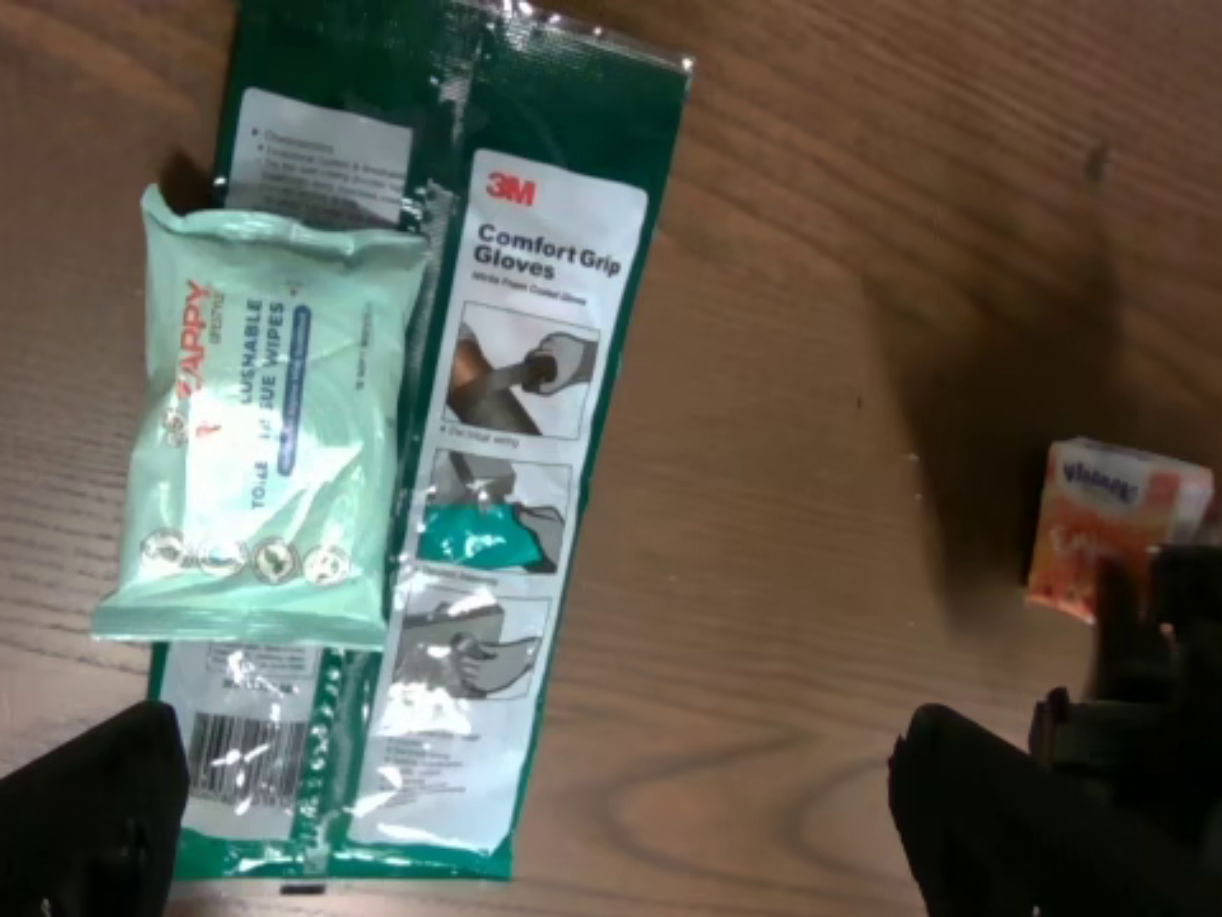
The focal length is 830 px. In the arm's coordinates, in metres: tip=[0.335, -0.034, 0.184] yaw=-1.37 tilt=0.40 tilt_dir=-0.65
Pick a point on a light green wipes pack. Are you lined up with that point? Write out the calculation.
Light green wipes pack: pixel (281, 296)
Where the gripper would land: (368, 470)
Error right in the picture ~ -0.023 m
Error up in the picture ~ 0.051 m
Picture right, in the arm's axes = (cos(yaw), sin(yaw)) = (cos(-1.37), sin(-1.37)) = (0.199, -0.980)
Picture up, in the arm's axes = (-sin(yaw), cos(yaw)) = (0.980, 0.199)
Move = error right * picture right + error up * picture up = -0.023 * (0.199, -0.980) + 0.051 * (0.980, 0.199) = (0.045, 0.033) m
Goal = tip + move = (0.335, -0.034) + (0.045, 0.033) = (0.380, -0.001) m
Length of the move = sqrt(0.045**2 + 0.033**2) = 0.056 m
Lined up (within 0.02 m)? 0.056 >= 0.02, so no
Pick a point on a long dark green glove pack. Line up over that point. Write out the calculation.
Long dark green glove pack: pixel (462, 123)
Where the gripper would land: (368, 470)
Error right in the picture ~ 0.032 m
Error up in the picture ~ 0.103 m
Picture right, in the arm's axes = (cos(yaw), sin(yaw)) = (cos(-1.37), sin(-1.37)) = (0.199, -0.980)
Picture up, in the arm's axes = (-sin(yaw), cos(yaw)) = (0.980, 0.199)
Move = error right * picture right + error up * picture up = 0.032 * (0.199, -0.980) + 0.103 * (0.980, 0.199) = (0.107, -0.011) m
Goal = tip + move = (0.335, -0.034) + (0.107, -0.011) = (0.442, -0.045) m
Length of the move = sqrt(0.107**2 + (-0.011)**2) = 0.108 m
Lined up before moving (within 0.02 m)? 0.108 >= 0.02, so no
